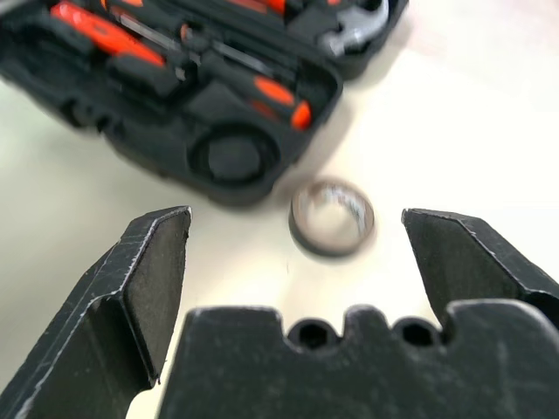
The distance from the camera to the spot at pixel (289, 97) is 24.2 cm.
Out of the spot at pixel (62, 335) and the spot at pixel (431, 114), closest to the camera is the spot at pixel (62, 335).
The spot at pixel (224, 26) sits 27.4 cm from the camera.
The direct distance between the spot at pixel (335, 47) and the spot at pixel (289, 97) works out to 7.1 cm.
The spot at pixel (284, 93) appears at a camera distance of 24.3 cm.
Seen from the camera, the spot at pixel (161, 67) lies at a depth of 24.9 cm.
